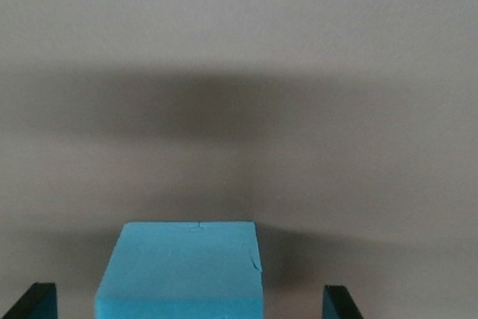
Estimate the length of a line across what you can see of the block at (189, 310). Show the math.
True size ~ 5.9 cm
Opposite edges: (95, 310), (262, 310)
Size in the image = 262 - 95 = 167 px
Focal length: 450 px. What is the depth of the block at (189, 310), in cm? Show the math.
Distance = focal length * true size / size in the image = 450 * 5.9 / 167 = 15.9 cm
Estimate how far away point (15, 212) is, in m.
0.21
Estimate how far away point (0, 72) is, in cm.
19.5
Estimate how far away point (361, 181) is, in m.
0.21
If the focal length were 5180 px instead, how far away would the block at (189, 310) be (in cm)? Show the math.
Distance = focal length * true size / size in the image = 5180 * 5.9 / 167 = 183.0 cm
